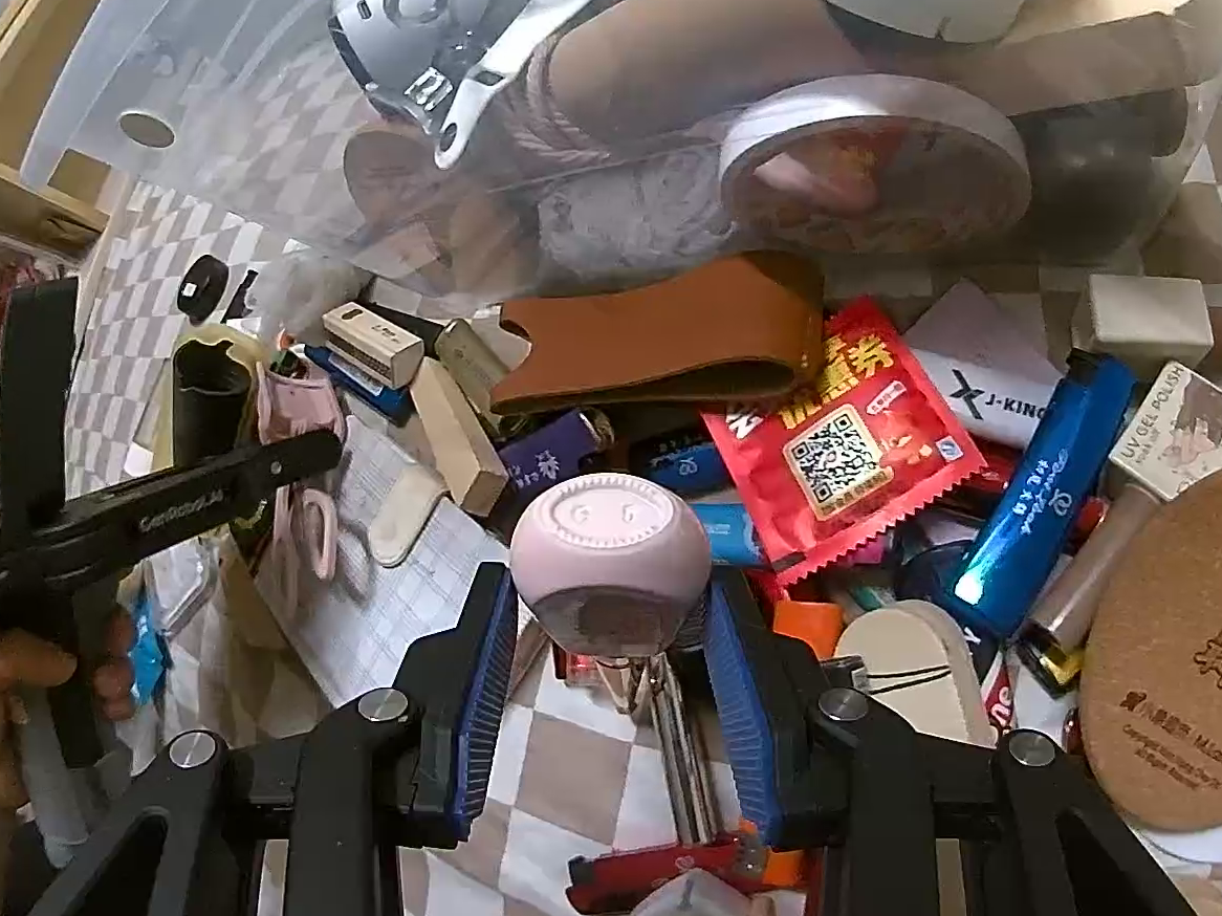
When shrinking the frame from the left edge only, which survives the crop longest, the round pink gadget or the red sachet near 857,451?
the red sachet
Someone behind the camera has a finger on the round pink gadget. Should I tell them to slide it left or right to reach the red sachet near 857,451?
right
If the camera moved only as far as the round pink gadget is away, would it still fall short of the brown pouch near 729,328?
yes
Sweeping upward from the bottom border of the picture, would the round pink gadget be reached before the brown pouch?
yes
